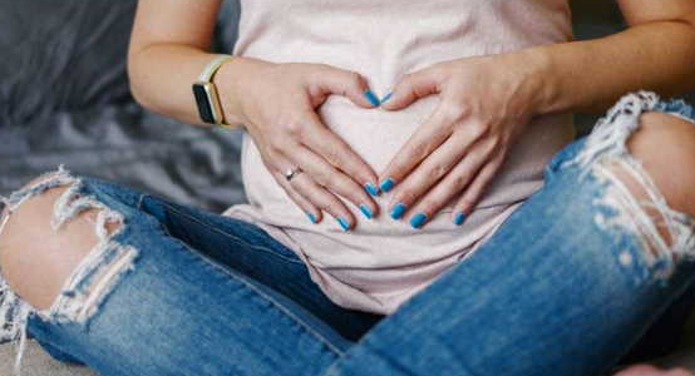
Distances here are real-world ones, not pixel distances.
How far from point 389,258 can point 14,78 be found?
98cm

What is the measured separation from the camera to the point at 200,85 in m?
1.06

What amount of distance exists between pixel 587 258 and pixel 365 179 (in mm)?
240

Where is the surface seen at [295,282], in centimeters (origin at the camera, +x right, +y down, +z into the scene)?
(-5, 9, 100)

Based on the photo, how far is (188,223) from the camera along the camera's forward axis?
99 centimetres

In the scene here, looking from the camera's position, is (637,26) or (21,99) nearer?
(637,26)

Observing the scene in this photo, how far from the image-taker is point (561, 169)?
2.71ft

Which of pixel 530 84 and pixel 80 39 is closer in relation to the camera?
pixel 530 84

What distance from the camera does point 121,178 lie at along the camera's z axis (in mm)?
1552

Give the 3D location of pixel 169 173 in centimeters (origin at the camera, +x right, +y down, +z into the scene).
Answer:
(-26, -2, 156)

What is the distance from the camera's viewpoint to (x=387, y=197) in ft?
3.09

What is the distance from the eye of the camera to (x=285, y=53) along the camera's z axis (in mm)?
1051

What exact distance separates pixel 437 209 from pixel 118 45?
1038 mm

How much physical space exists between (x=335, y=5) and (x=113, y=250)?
32 centimetres

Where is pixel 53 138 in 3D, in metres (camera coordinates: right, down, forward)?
(-0.47, -0.08, 1.71)

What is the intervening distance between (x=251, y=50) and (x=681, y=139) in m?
0.46

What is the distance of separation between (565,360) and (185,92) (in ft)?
1.66

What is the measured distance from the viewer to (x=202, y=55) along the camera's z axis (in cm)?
112

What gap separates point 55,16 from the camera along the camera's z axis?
1.76m

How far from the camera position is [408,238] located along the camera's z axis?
37.5 inches

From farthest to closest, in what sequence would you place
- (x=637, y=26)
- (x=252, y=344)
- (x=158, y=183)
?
(x=158, y=183) → (x=637, y=26) → (x=252, y=344)

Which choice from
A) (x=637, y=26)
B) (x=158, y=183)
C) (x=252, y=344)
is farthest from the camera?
(x=158, y=183)

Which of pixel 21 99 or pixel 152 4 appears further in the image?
pixel 21 99
